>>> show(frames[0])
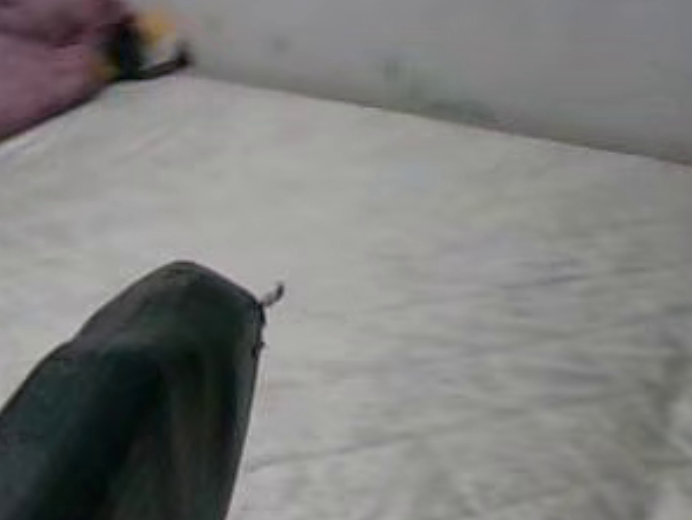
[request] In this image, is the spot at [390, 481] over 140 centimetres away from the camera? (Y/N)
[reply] N
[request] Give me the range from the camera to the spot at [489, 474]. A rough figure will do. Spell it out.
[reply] sixty-nine centimetres
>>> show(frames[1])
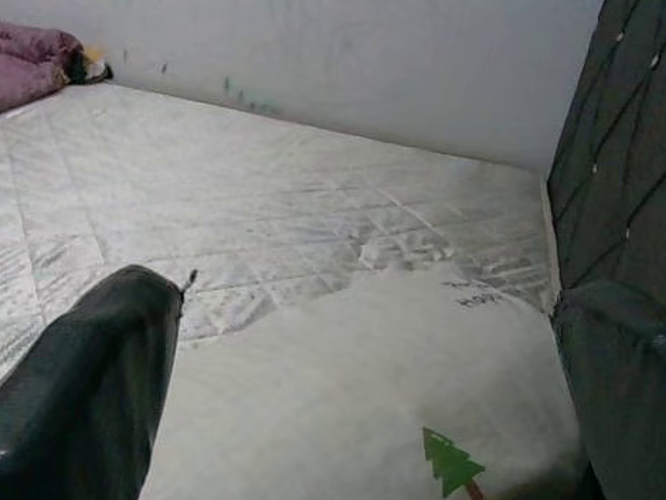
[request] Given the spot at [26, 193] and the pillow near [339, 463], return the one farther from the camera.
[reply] the spot at [26, 193]
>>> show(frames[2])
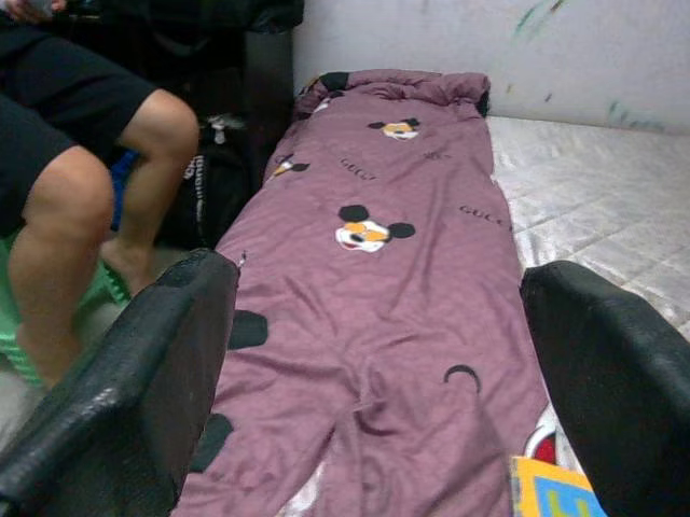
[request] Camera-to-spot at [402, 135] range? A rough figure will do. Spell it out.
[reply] one hundred nine centimetres
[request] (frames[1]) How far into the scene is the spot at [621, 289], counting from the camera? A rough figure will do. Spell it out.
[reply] nine centimetres
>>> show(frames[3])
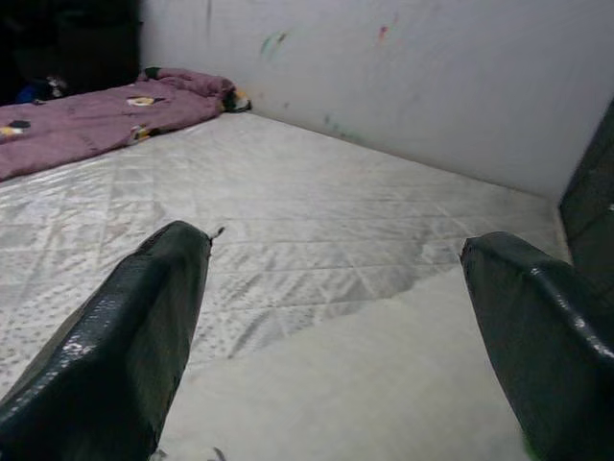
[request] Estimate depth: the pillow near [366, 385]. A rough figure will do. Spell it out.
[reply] thirty-seven centimetres
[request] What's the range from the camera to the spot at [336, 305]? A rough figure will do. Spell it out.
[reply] sixty-nine centimetres
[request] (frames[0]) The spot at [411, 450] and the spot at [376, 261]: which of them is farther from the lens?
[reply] the spot at [376, 261]
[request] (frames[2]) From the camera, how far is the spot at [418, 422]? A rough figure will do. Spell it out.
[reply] forty centimetres
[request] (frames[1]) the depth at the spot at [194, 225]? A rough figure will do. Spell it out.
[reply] ninety-five centimetres
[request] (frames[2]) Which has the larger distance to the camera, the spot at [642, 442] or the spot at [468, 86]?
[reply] the spot at [468, 86]
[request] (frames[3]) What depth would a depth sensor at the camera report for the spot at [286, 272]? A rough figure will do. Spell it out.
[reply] seventy-five centimetres
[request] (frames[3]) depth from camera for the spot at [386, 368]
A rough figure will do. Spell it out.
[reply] thirty-nine centimetres
